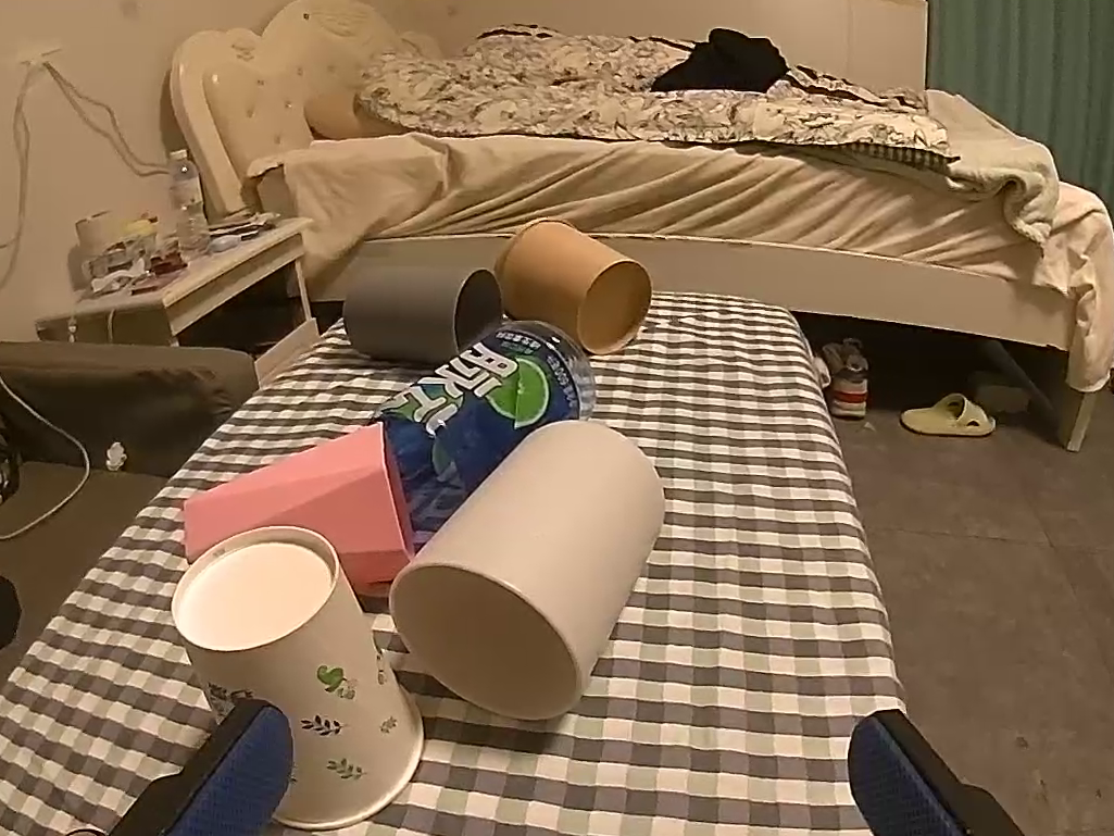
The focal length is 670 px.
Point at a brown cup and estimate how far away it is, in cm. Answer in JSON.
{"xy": [575, 285], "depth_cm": 42.4}
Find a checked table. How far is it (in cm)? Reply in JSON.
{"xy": [684, 818], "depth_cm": 19.4}
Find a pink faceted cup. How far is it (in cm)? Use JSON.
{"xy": [314, 508], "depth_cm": 25.0}
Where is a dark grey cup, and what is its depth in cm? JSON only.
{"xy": [412, 312], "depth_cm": 42.3}
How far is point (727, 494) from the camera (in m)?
0.33
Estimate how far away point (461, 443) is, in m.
0.28
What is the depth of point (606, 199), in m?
1.19
